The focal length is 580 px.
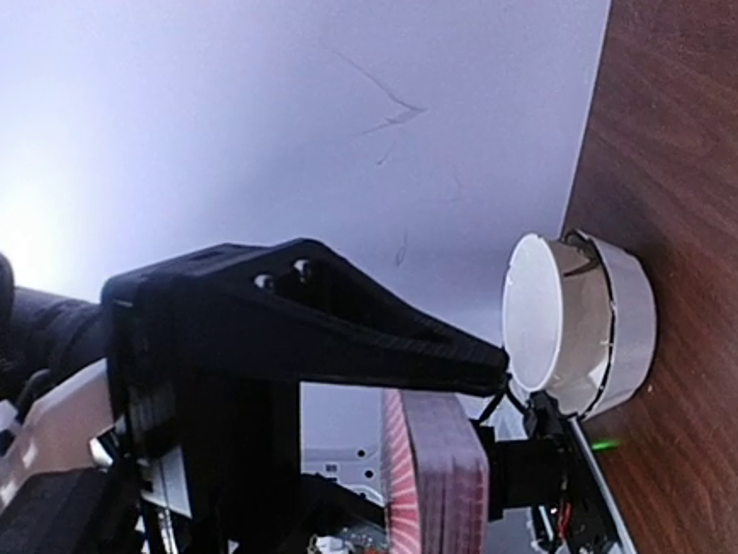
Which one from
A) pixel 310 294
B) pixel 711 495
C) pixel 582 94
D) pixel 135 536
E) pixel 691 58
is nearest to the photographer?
pixel 135 536

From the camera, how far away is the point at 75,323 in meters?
0.178

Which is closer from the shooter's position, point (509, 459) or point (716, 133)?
point (716, 133)

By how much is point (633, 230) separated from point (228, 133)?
1.215 ft

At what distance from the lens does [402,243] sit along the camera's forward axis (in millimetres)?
600

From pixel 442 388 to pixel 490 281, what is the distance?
0.510m

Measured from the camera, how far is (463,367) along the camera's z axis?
131 millimetres

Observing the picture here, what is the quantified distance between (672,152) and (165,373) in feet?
1.127

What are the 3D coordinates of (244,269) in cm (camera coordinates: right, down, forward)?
(-3.2, -0.2, 14.5)

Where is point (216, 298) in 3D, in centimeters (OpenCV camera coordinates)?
(-3.5, 0.5, 13.1)

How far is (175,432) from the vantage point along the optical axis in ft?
0.460

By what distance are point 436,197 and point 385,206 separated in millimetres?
52

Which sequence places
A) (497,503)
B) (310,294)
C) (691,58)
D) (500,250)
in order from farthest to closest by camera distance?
(500,250) → (497,503) → (691,58) → (310,294)

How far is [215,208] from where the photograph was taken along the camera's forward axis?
0.574 meters

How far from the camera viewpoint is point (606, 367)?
0.351 metres

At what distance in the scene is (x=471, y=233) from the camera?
1.950 feet

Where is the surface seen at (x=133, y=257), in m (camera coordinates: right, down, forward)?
(-0.259, -0.024, 0.601)

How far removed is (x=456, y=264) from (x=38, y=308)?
1.573 feet

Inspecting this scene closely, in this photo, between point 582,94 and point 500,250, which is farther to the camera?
point 500,250

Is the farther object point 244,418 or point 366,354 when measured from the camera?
point 244,418

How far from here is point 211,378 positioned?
15.2 centimetres

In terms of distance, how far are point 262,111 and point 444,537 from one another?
0.482 m

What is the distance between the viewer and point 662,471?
1.114 feet
